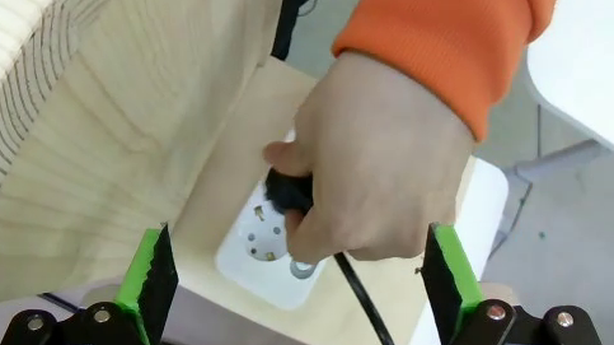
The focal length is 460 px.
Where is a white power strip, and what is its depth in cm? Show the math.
Position in the image: (253, 259)
Opposite edges: (234, 223), (320, 274)
Apparent span = √((320 − 234)² + (274 − 223)²) = 100 px
Real span ≈ 6.8 cm
Depth = focal length × real span / apparent span = 460 × 6.8 / 100 = 31.3 cm
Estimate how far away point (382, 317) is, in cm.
33.2
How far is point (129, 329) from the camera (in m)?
0.088
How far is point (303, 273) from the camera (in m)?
0.302
